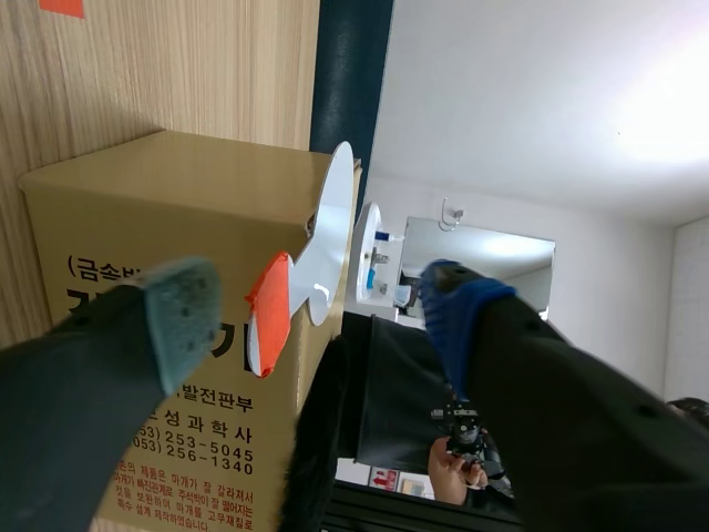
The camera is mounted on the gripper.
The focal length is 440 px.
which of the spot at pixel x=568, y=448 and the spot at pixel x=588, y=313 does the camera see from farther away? Of the pair the spot at pixel x=568, y=448 and the spot at pixel x=588, y=313, the one farther out is the spot at pixel x=588, y=313.
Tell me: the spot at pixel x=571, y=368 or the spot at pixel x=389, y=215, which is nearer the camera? When the spot at pixel x=571, y=368 and the spot at pixel x=389, y=215 are compared by distance to the camera, the closer is the spot at pixel x=571, y=368.
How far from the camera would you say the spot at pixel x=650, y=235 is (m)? The distance from the camera to the spot at pixel x=650, y=235 comes out to 2.80 m.
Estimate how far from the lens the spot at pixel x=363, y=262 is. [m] In camera coordinates, the spot at pixel x=363, y=262 has a depth of 2.64 m.
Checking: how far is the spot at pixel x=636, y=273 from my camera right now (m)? The image puts the spot at pixel x=636, y=273 at a depth of 2.77 m.
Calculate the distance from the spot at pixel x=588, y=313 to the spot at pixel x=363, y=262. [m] Measured point to point, the spot at pixel x=588, y=313 and the spot at pixel x=363, y=262 are 1.49 m apart.
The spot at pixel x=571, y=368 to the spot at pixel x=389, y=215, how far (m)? The real-world distance between the spot at pixel x=571, y=368 and the spot at pixel x=389, y=215 is approximately 2.93 m.
